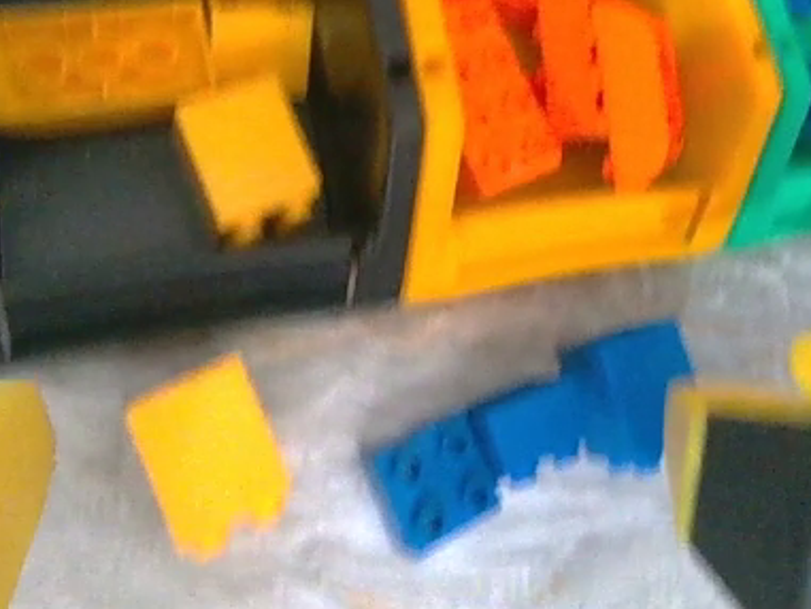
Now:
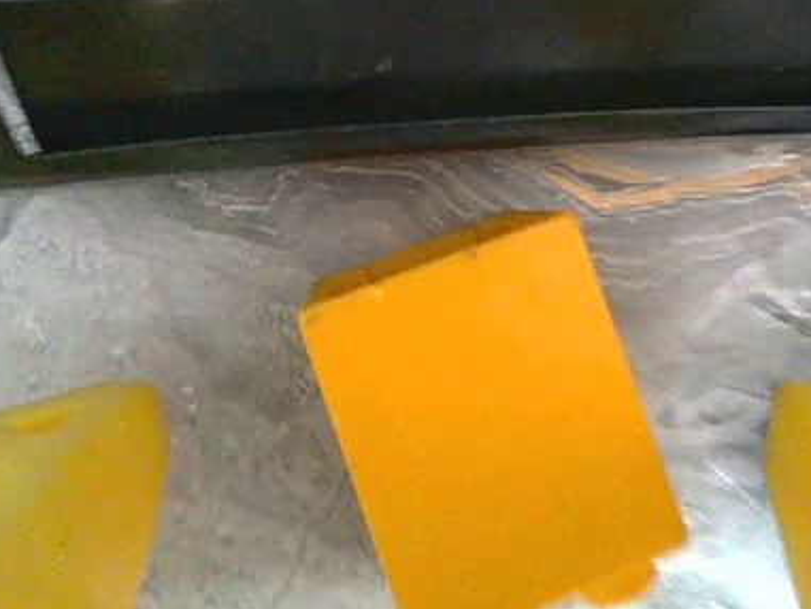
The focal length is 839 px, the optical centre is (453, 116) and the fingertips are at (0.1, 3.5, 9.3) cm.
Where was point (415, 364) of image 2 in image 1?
[173, 433]
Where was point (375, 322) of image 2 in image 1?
[155, 415]
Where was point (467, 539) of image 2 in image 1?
[199, 505]
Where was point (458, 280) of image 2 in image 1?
[190, 393]
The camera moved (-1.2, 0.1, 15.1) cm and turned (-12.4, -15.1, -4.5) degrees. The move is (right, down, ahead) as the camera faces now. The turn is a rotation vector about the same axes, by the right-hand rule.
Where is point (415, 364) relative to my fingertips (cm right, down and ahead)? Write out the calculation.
Same point in image 1: (173, 433)
Lens distortion: small
Corrected for the turn = (173, 433) rotated by (12.4, 15.1, 4.5) degrees = (398, 215)
Shift in y = 215 - 364 = -149 px
Pixels from centre = 215 - 116 = 99 px
Depth = (focal length * move down - pixels from centre * move ahead) / shift = (839 * 0.1 - 99 * 15.1) / (-149) = (83.9 - 1494.9) / (-149) = -1411 / (-149) = 9.5 cm
Right of the camera = (x - centre x) * depth / focal length = (415 - 453) * 9.5 / 839 = -0.4 cm
Down from the camera = (y - centre y) * depth / focal length = (364 - 116) * 9.5 / 839 = 2.8 cm
Offset = (right, down, depth) - fingertips = (-0.4, 2.8, 9.5) - (0.1, 3.5, 9.3) = (-0.5, -0.7, 0.2) cm
Is that point where the fingertips would close? yes
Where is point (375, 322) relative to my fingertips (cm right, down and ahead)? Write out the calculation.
Same point in image 1: (155, 415)
Lens distortion: small
Corrected for the turn = (155, 415) rotated by (12.4, 15.1, 4.5) degrees = (383, 198)
Shift in y = 198 - 322 = -124 px
Pixels from centre = 198 - 116 = 82 px
Depth = (focal length * move down - pixels from centre * move ahead) / shift = (839 * 0.1 - 82 * 15.1) / (-124) = (83.9 - 1238.2) / (-124) = -1154.3 / (-124) = 9.3 cm
Right of the camera = (x - centre x) * depth / focal length = (375 - 453) * 9.3 / 839 = -0.9 cm
Down from the camera = (y - centre y) * depth / focal length = (322 - 116) * 9.3 / 839 = 2.3 cm
Offset = (right, down, depth) - fingertips = (-0.9, 2.3, 9.3) - (0.1, 3.5, 9.3) = (-1.0, -1.2, 0.0) cm
Is that point where the fingertips would close? maybe
